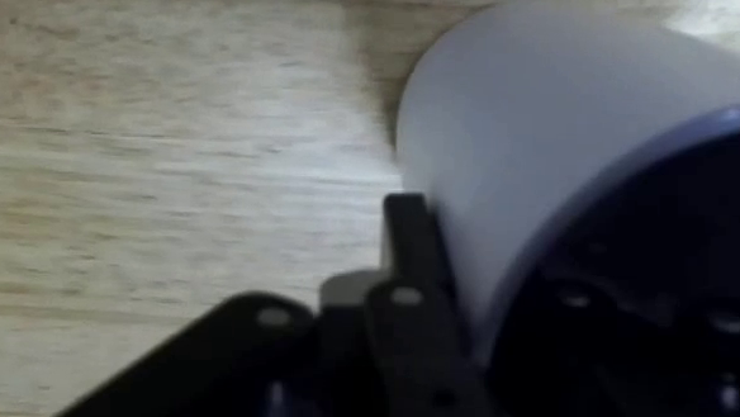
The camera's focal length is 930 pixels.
[request] What's the depth to the spot at pixel (x=608, y=375) (cm)? Return JSON.
[reply] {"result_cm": 10.7}
[request] What's the depth to the spot at pixel (x=293, y=178) (cm)? Return JSON.
[reply] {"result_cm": 25.4}
[request] What's the depth to the spot at pixel (x=299, y=313) (cm)? Return JSON.
[reply] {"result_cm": 12.3}
[request] What's the depth to the spot at pixel (x=41, y=311) (cm)? Return JSON.
[reply] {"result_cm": 26.5}
[request] What's the depth to the spot at pixel (x=289, y=398) (cm)? Return JSON.
[reply] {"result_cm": 11.9}
[request] What's the depth to the spot at pixel (x=399, y=333) (cm)? Return JSON.
[reply] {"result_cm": 12.0}
[request] Need depth of the spot at pixel (x=725, y=249) from the camera. Answer in cm. Return JSON.
[reply] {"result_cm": 22.2}
[request] Any idea how far the spot at pixel (x=608, y=375) is from the spot at pixel (x=725, y=249) (cm)? Return JSON.
[reply] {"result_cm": 12.7}
